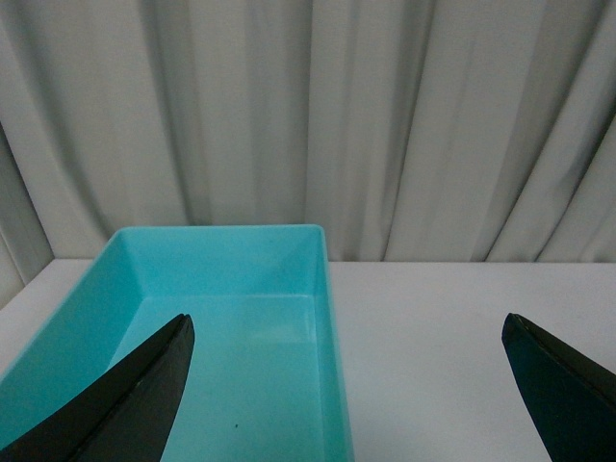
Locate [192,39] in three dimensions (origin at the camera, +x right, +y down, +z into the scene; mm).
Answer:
(-122, -207, 402)

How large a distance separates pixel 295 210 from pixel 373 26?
238 mm

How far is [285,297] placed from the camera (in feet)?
1.619

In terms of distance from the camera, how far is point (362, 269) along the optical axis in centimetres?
55.5

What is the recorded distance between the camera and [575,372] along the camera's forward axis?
7.7 cm

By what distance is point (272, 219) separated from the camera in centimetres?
52.8

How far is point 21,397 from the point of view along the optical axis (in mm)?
286

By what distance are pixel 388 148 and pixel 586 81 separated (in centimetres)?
21.8

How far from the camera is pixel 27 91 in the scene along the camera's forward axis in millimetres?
423

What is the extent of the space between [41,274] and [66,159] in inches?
7.09

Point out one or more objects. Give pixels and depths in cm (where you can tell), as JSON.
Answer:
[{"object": "curtain", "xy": [308, 115], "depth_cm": 45.3}, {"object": "turquoise bin", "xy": [222, 230]}]

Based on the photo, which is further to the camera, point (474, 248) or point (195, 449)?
point (474, 248)

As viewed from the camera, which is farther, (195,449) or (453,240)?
(453,240)

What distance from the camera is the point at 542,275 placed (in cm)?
55.1

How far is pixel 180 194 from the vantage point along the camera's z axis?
1.638 feet

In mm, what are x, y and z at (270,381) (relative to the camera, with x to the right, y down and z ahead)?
(-37, 146, 386)

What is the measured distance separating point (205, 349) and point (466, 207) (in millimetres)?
371

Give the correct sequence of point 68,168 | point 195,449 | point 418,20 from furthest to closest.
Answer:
point 68,168, point 418,20, point 195,449
